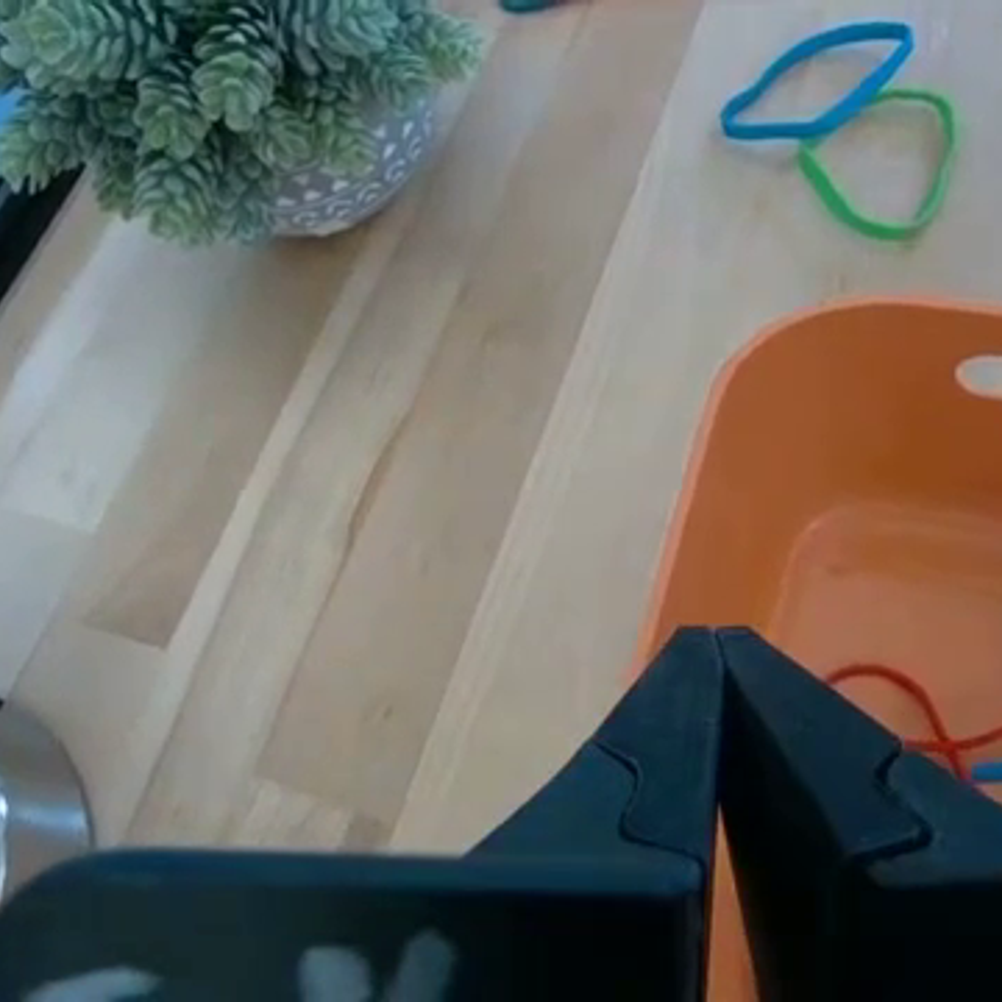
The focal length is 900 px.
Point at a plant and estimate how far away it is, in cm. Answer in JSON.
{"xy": [193, 96], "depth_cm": 23.5}
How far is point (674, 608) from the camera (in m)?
0.18
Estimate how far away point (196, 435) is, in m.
0.31
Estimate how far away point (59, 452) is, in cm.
31.8
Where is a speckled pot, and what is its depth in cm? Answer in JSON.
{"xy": [329, 204], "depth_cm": 30.3}
